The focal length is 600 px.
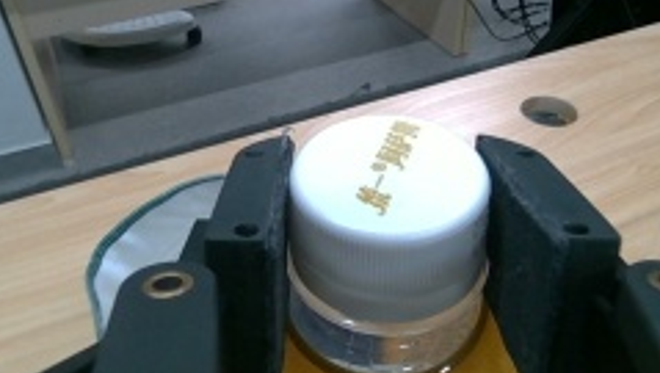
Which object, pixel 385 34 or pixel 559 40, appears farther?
pixel 385 34

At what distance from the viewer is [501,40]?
1866 mm

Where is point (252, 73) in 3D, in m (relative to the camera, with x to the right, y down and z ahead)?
(-0.231, -0.339, 1.765)

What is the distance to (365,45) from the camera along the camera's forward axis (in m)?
1.881

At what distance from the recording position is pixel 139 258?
247 millimetres

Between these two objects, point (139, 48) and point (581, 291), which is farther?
point (139, 48)

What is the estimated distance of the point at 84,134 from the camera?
154.7 cm

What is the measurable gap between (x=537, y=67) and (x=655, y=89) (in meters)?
0.108

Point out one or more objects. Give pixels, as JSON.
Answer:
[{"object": "cap", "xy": [385, 189]}]

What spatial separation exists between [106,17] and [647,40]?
44.69 inches

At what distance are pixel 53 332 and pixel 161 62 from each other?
1576 mm

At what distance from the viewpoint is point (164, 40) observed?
1.896 metres

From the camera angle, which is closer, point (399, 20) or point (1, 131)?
point (1, 131)

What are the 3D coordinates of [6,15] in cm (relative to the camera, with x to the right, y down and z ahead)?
(-68.2, -36.1, 122.3)

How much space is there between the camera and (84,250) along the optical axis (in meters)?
0.417

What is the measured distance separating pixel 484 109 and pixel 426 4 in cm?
142.7

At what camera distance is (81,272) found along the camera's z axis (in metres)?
0.402

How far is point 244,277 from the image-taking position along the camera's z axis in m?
0.072
